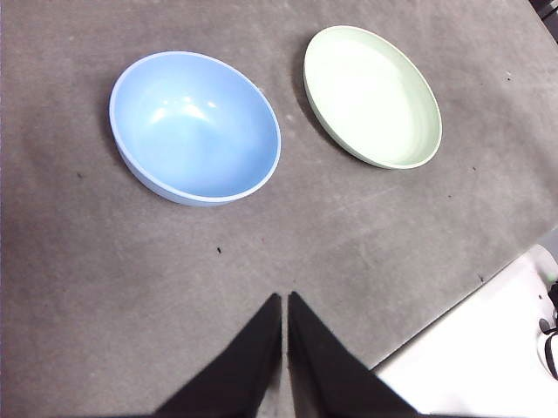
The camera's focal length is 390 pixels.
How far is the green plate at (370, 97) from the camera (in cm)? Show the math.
True size ≈ 19.9 cm
Opposite edges: (312, 40), (430, 158)
Size in the image = √((430 − 312)² + (158 − 40)²) = 167 px
Depth = focal length × true size ÷ size in the image = 390 × 19.9 ÷ 167 = 46.5 cm
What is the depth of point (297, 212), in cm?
39.2
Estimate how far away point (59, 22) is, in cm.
35.3
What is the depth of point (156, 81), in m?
0.330
